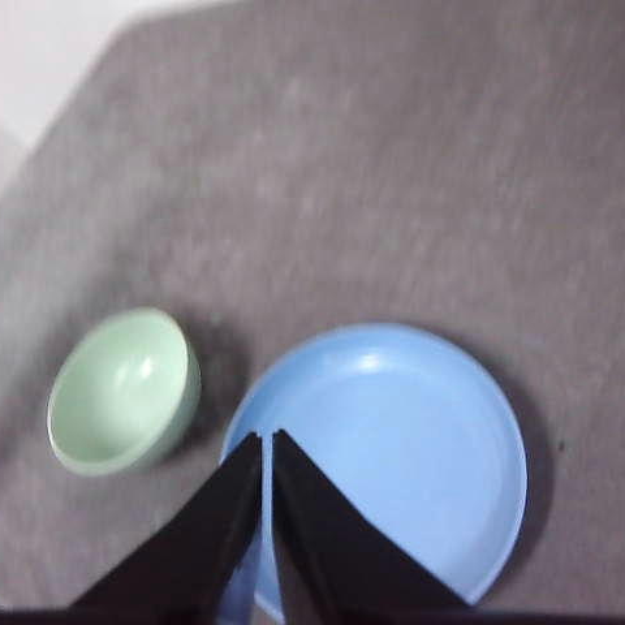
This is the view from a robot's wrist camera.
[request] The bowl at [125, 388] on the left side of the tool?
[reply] Yes.
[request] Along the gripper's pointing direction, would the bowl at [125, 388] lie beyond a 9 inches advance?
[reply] Yes.
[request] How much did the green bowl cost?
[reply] I can't tell its price from the photo.
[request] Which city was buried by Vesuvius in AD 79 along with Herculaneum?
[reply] Pompeii was buried by that eruption.
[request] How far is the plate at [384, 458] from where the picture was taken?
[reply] 15 inches.
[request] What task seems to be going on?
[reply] The gripper seems to be handling or arranging dishes, though the exact task isn't clear.
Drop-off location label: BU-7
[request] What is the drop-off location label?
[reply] It's BU-7.
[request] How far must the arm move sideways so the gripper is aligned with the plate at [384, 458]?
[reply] Right 3 inches.
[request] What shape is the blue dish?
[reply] It is round and shallow.
